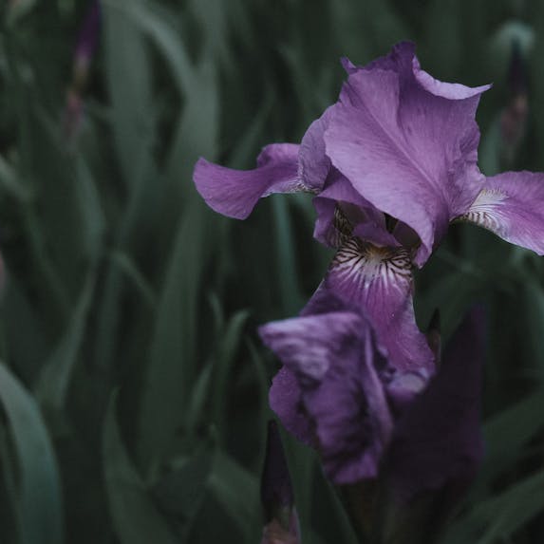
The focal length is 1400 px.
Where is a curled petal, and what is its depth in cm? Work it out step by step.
Pixel: (335, 389)
Endpoints: (310, 315), (367, 477)
Size in pixels = √((367 − 310)² + (477 − 315)²) = 172 px
Real size ≈ 4.0 cm
Distance from the camera = focal length × real size ÷ size in pixels = 1400 × 4.0 ÷ 172 = 32.6 cm
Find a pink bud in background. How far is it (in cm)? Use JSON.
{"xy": [277, 521], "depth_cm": 40.3}
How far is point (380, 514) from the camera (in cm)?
32.8
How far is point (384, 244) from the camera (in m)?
0.39
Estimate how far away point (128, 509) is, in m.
0.52
